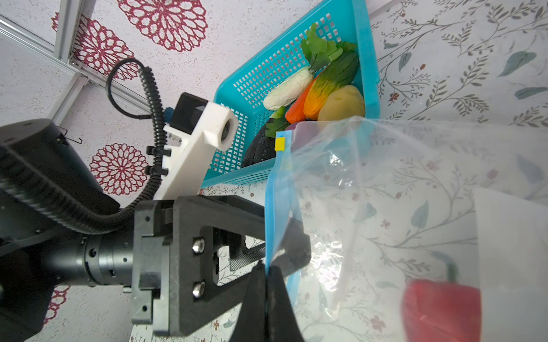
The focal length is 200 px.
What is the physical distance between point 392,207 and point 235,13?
0.488m

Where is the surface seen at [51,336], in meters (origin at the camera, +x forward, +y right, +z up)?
(0.511, -0.573, -0.399)

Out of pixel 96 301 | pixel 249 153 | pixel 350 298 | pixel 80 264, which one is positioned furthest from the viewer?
pixel 96 301

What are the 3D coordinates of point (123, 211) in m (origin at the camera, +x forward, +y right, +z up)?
(0.140, -0.107, -0.026)

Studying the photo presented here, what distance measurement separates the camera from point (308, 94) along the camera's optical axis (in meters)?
0.360

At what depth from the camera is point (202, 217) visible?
111 millimetres

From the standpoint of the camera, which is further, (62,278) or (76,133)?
(76,133)

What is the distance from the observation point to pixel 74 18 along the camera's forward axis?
1.486 feet

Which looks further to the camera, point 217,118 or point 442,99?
point 442,99

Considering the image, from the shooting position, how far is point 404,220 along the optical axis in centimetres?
24.8

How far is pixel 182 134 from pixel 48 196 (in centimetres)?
7.8

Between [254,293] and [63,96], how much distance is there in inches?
32.84

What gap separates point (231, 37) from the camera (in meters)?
0.497

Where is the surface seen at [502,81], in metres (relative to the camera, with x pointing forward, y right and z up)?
(0.232, 0.257, 0.095)

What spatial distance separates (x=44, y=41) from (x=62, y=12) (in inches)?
7.39

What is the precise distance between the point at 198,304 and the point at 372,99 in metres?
0.219

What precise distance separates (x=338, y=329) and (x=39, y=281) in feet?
0.952

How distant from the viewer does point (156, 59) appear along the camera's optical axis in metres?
0.573

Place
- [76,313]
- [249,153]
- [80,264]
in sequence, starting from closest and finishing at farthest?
1. [80,264]
2. [249,153]
3. [76,313]

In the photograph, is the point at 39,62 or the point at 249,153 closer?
the point at 249,153

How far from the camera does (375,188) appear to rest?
10.95 inches

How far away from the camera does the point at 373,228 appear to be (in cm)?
26.6

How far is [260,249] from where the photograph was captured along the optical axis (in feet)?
0.614
